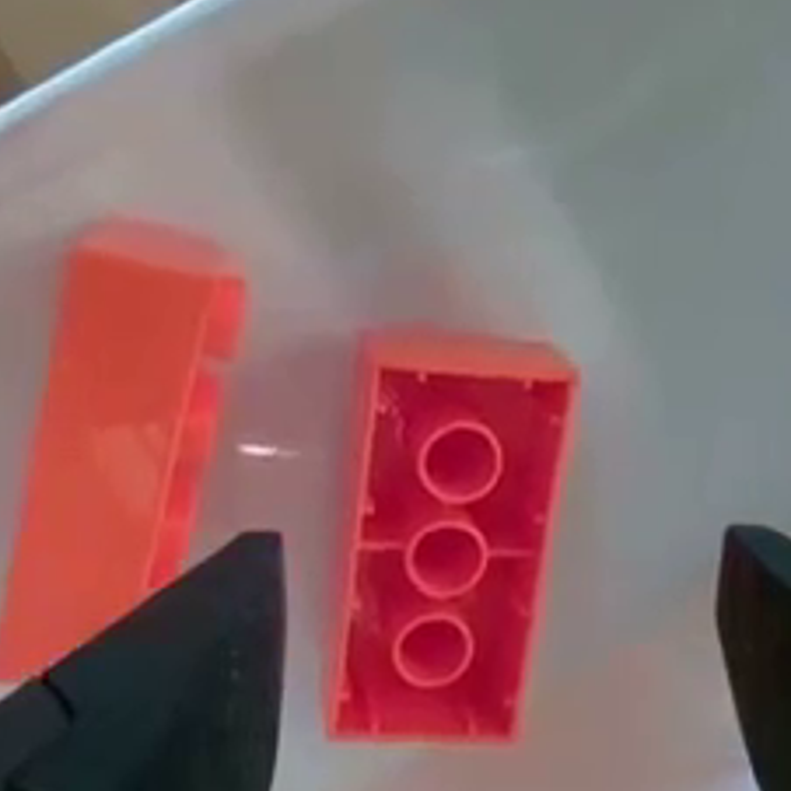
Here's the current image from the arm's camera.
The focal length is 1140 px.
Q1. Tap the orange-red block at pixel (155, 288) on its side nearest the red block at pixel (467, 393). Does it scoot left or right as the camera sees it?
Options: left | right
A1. left

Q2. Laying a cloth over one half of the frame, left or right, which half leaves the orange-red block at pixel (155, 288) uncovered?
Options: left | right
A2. right

